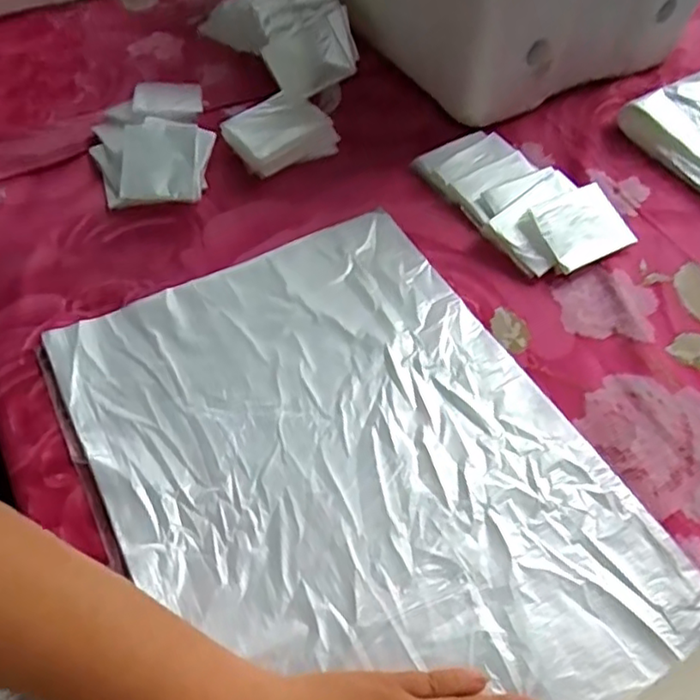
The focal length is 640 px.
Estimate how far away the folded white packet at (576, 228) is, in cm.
53.0
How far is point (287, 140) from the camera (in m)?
0.58
